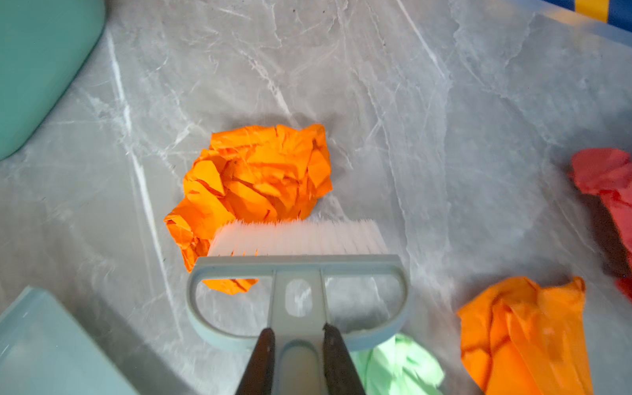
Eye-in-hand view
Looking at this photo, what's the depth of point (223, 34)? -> 20.9 centimetres
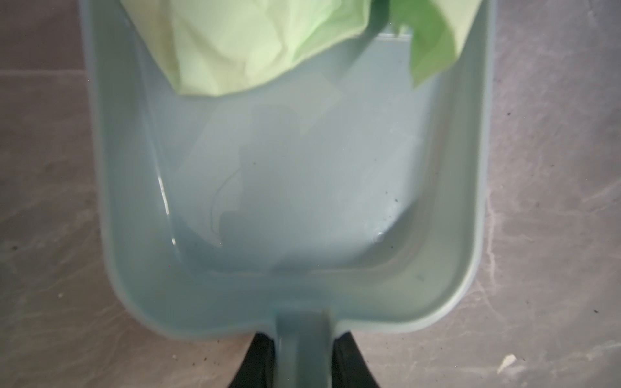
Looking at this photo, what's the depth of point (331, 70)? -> 7.8 centimetres
